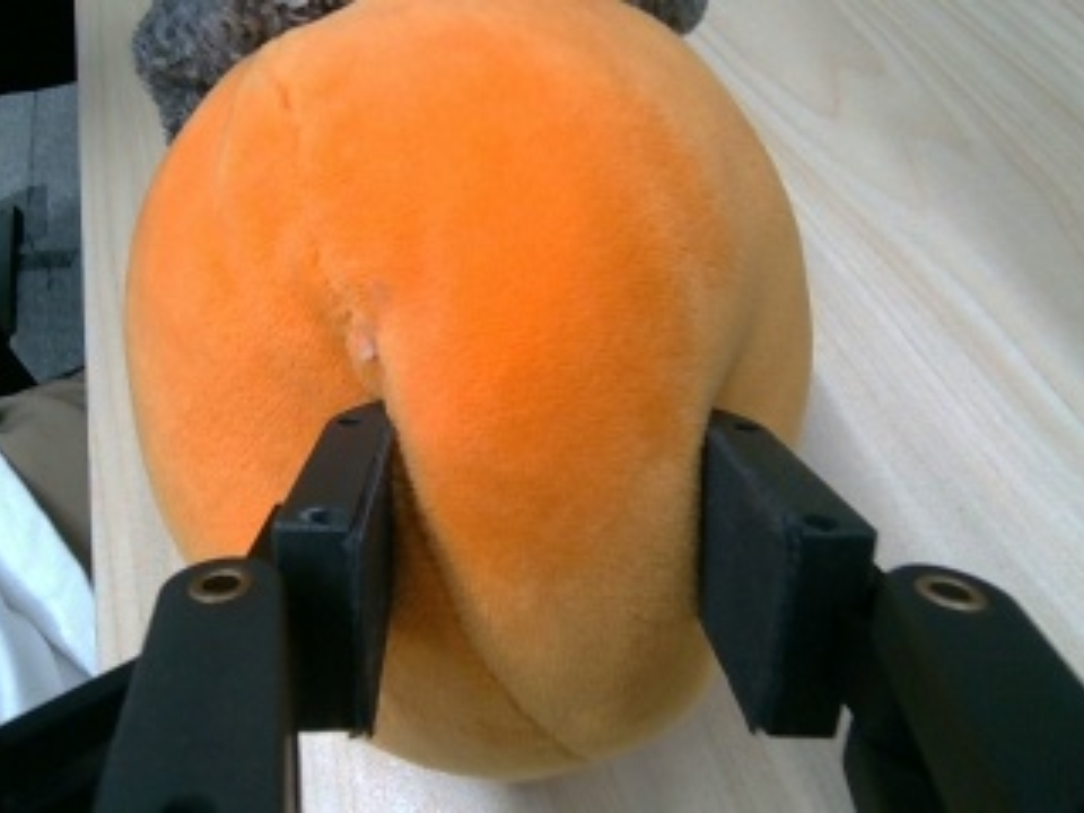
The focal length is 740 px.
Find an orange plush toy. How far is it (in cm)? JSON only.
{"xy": [469, 228], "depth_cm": 8.8}
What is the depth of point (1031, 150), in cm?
20.0
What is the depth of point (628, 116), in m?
0.089
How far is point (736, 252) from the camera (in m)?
0.092
